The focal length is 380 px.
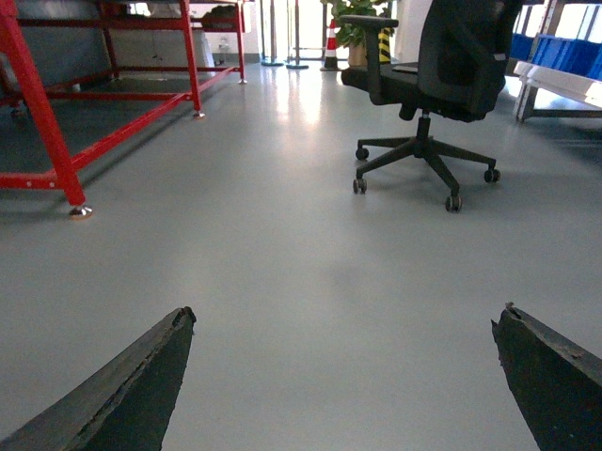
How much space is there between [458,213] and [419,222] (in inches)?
6.82

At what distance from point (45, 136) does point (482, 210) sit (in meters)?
1.536

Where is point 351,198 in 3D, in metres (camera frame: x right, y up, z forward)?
(0.173, 0.140, 1.515)

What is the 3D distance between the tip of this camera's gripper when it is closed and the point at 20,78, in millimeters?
1397

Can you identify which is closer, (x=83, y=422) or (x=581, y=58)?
(x=83, y=422)

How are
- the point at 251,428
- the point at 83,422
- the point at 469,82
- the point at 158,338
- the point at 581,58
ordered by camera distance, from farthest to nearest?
1. the point at 581,58
2. the point at 469,82
3. the point at 251,428
4. the point at 158,338
5. the point at 83,422

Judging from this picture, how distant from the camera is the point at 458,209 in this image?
1.425 metres

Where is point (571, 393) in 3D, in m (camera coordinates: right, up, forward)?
(0.051, -0.031, 0.072)

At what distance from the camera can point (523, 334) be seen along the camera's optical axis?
0.279 ft

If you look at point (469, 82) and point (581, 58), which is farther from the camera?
point (581, 58)

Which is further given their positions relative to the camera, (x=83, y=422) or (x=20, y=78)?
(x=20, y=78)

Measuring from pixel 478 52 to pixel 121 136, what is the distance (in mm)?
1521

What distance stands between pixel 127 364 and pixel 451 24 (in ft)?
4.613

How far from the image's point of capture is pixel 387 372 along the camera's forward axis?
0.797 meters

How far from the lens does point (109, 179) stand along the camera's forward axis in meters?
1.655

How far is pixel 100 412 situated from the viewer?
0.067 metres

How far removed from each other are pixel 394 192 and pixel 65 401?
157.1 centimetres

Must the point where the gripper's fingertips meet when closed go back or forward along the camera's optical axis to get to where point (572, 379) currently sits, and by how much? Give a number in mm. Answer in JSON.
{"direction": "back", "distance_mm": 29}

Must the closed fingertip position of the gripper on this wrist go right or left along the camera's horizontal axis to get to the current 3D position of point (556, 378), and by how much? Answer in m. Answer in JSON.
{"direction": "right", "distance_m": 0.041}

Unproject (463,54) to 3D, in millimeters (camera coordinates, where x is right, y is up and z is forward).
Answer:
(518, 601, 1254)

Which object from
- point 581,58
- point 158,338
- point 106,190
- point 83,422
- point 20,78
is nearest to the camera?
point 83,422

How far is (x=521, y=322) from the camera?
0.285 feet

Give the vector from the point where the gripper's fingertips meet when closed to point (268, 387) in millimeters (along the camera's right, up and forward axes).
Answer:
(-89, -291, 665)

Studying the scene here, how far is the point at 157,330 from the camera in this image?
90mm

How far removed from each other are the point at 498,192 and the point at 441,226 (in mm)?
448

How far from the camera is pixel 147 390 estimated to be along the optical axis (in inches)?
3.20

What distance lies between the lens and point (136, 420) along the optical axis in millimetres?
78
